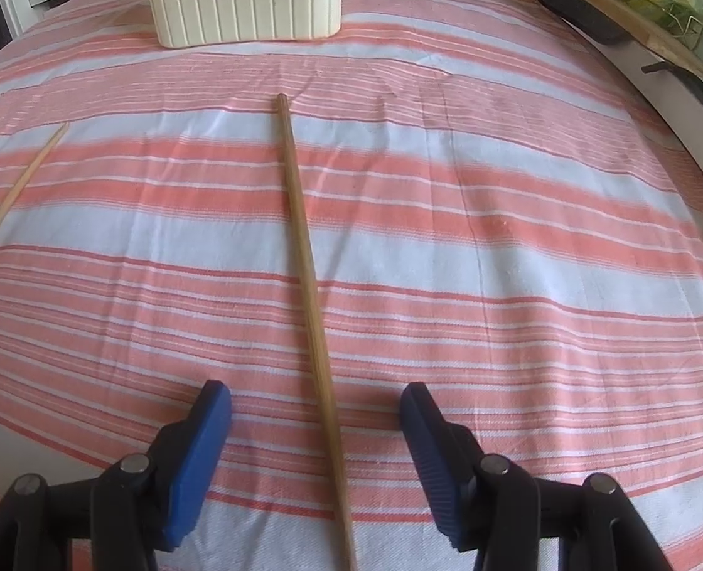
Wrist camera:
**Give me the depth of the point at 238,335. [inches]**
Somewhere near 5.2 inches.

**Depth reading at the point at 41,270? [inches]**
The camera is 5.3 inches from the point at 41,270.

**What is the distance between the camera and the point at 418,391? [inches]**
4.4 inches, roughly.

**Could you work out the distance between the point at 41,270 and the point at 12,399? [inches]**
They're about 2.5 inches apart.

